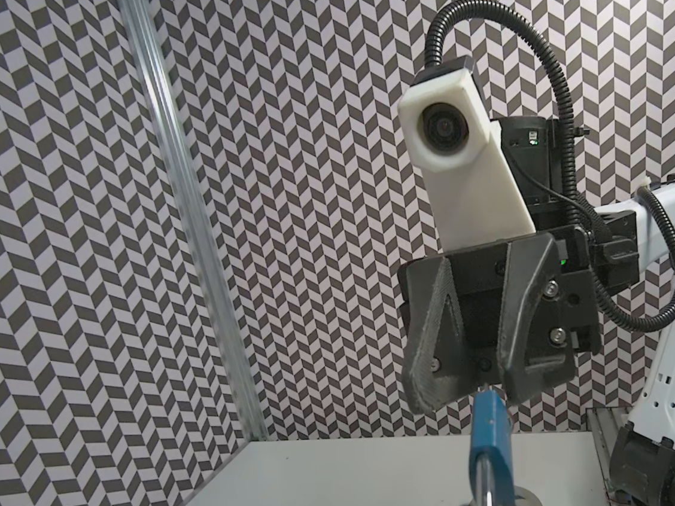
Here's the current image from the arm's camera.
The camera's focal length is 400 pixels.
Between the spot at pixel (x=623, y=8) and the spot at pixel (x=586, y=418), what's the distance?
A: 16 inches
B: 27 inches
B
Looking at this photo, what's the depth of the spot at pixel (x=586, y=418)?
A: 57 inches
B: 26 inches
C: 122 inches
B
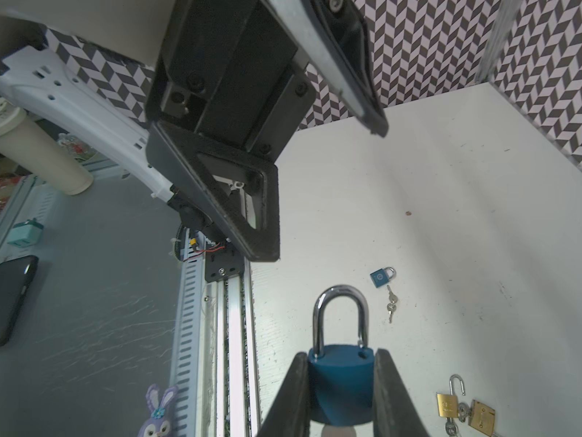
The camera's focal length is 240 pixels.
Between the spot at pixel (x=165, y=332) and the spot at pixel (x=238, y=330), what's the distance?
A: 9 inches
B: 5 inches
C: 3 inches
B
Looking at this photo, what's the depth of the spot at pixel (x=474, y=362)?
A: 24 inches
B: 12 inches
B
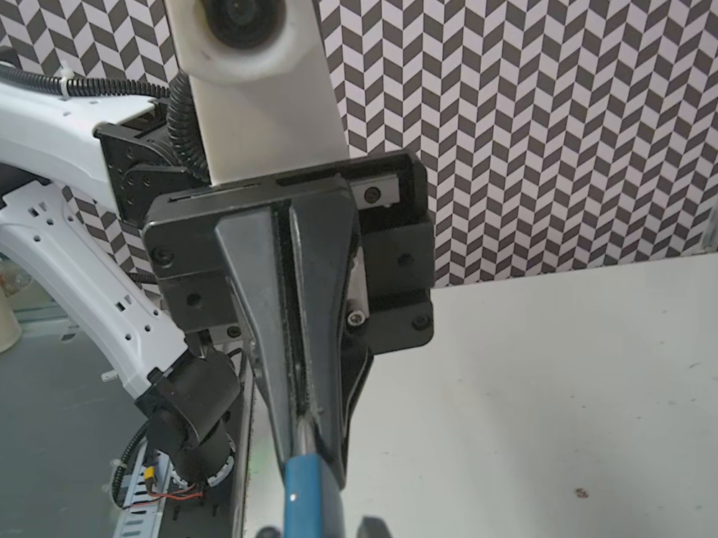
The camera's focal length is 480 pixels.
Between the spot at pixel (x=183, y=404) and the spot at pixel (x=622, y=278), what's the distance?
A: 25 inches
B: 51 inches
A
Looking at this photo, what's the depth of the spot at pixel (x=496, y=175)?
A: 29 inches
B: 16 inches
C: 5 inches
D: 9 inches
A
